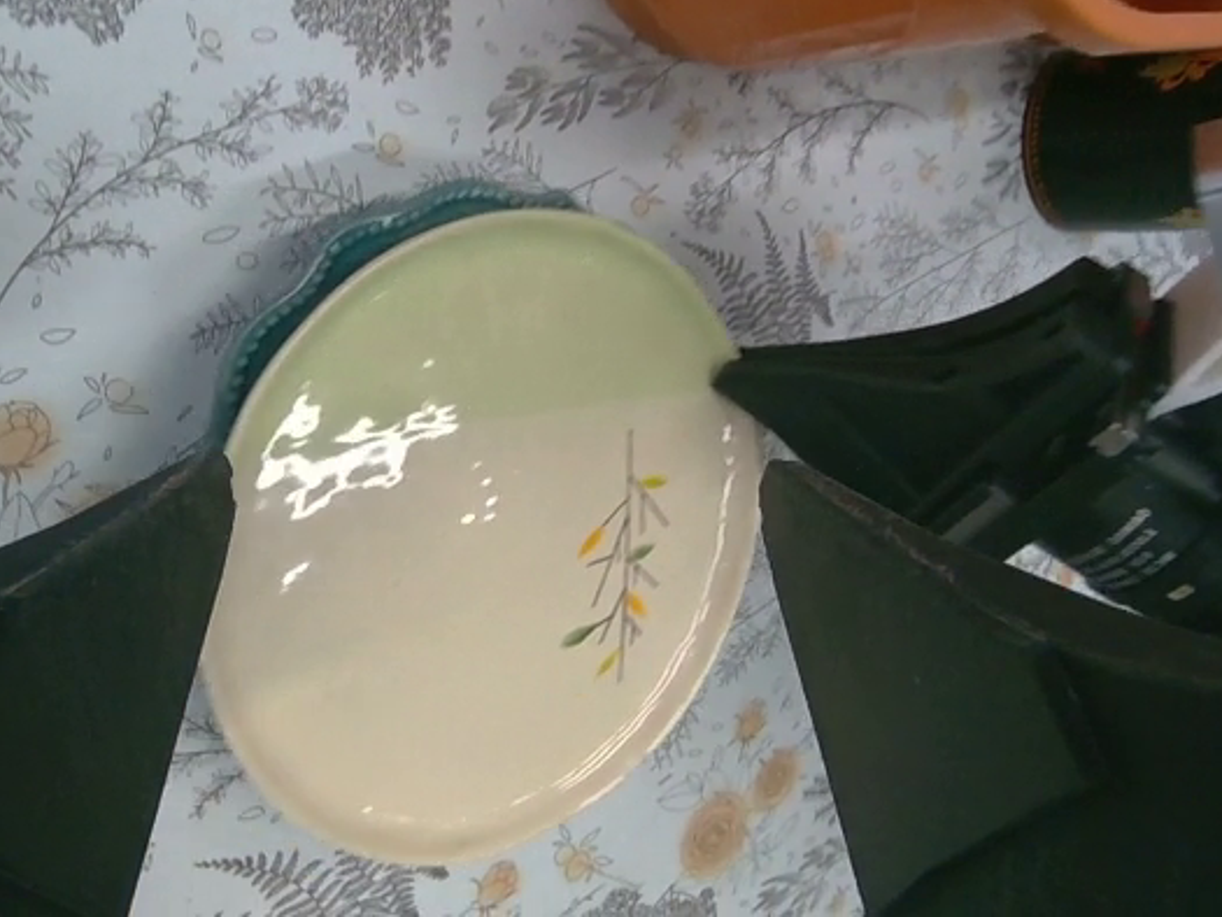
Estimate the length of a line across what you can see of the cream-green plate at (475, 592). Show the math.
True size ≈ 21.5 cm
Edge pixels: (463, 859), (502, 192)
Size in pixels = √((502 − 463)² + (859 − 192)²) = 668 px
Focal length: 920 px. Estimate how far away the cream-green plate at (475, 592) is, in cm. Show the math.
Distance = focal length × true size ÷ size in pixels = 920 × 21.5 ÷ 668 = 29.6 cm
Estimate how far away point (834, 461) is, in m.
0.319
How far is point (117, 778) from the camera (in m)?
0.106
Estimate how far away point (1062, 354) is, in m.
0.250
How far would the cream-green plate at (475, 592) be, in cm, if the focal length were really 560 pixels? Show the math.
Distance = focal length × true size ÷ size in pixels = 560 × 21.5 ÷ 668 = 18.0 cm
